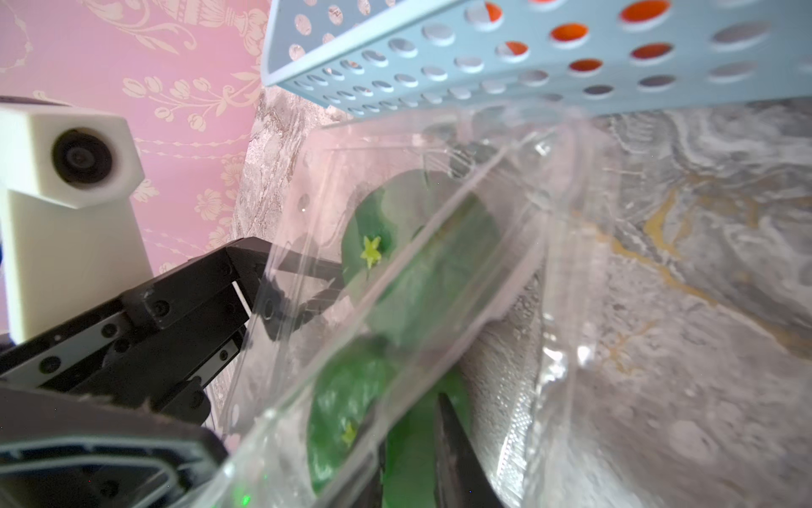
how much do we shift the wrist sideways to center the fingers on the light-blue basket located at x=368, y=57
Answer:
Left by 1.7 centimetres.
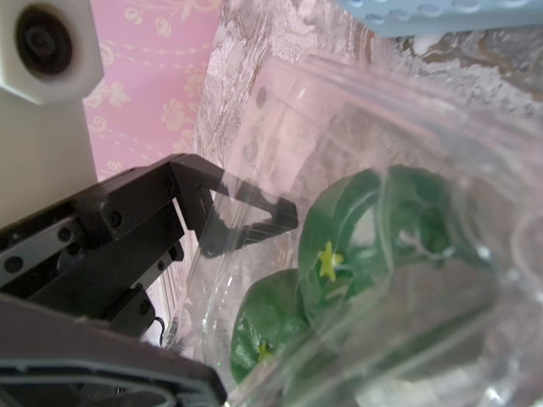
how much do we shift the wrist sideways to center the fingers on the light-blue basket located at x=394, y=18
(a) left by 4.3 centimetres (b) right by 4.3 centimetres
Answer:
(b) right by 4.3 centimetres
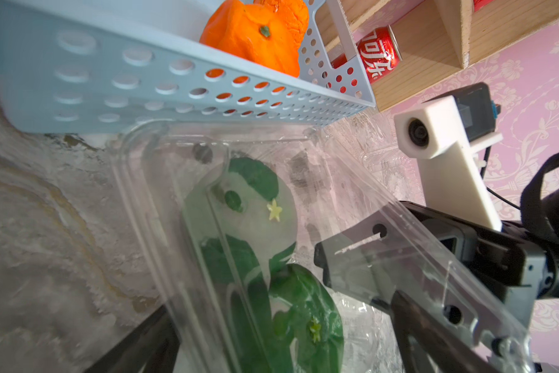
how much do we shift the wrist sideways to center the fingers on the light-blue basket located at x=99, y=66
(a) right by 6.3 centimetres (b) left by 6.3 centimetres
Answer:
(b) left by 6.3 centimetres
